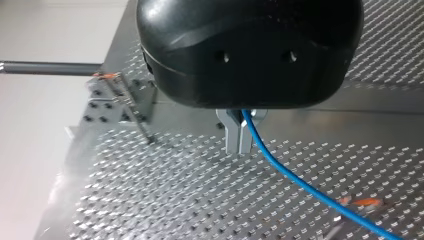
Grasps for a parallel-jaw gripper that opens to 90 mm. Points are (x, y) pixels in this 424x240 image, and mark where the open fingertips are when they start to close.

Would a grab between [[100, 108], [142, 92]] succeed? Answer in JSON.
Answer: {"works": false, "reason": "slips"}

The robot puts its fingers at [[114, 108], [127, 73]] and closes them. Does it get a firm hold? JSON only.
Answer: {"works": true}

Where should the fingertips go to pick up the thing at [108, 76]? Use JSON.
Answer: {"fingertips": [[96, 97], [136, 81]]}

